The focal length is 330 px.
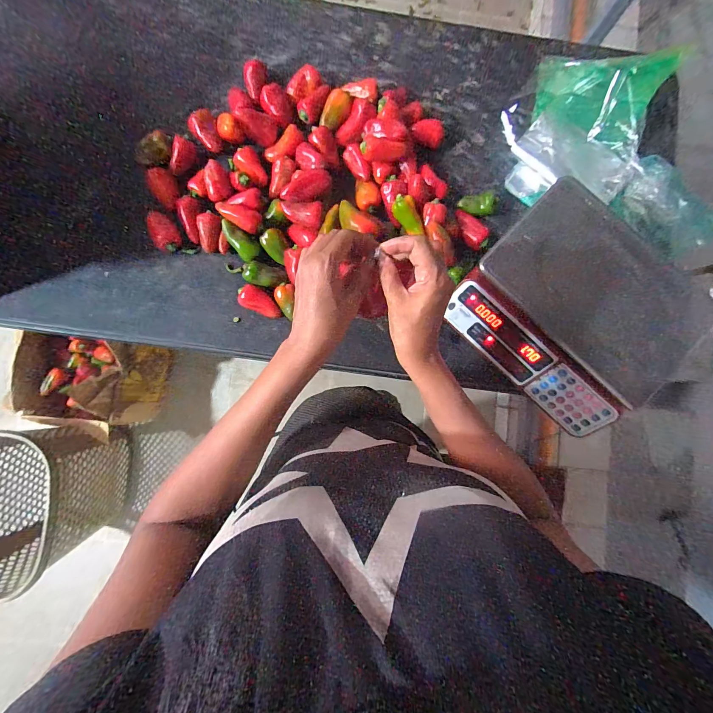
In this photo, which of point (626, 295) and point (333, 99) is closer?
point (626, 295)

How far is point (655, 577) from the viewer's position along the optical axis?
703mm

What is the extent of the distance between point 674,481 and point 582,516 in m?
0.317

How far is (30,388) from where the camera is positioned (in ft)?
3.497

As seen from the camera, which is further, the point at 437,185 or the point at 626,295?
the point at 437,185

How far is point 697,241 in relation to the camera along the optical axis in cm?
62.0

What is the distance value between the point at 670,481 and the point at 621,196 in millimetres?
569

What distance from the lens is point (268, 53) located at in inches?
26.30

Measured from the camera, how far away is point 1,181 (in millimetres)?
585

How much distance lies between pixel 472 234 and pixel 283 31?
0.573 metres

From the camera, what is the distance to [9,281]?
0.626m

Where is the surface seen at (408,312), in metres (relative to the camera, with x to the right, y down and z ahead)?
(0.052, -0.044, 0.327)

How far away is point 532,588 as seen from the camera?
206mm

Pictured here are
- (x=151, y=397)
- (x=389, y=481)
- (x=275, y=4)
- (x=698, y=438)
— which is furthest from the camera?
(x=151, y=397)

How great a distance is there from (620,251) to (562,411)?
0.279m

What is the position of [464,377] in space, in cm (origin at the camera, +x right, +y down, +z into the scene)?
(22.2, 4.3, 67.2)

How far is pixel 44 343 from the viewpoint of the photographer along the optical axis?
1065 mm

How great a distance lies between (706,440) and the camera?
0.584 m

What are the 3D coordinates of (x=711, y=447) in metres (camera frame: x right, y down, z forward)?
(0.625, 0.160, 0.578)

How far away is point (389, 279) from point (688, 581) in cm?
84.6

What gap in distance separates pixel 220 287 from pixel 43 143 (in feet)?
1.350

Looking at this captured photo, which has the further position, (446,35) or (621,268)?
(446,35)

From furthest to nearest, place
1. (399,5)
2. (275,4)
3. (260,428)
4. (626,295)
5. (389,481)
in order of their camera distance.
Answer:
(399,5)
(275,4)
(626,295)
(260,428)
(389,481)
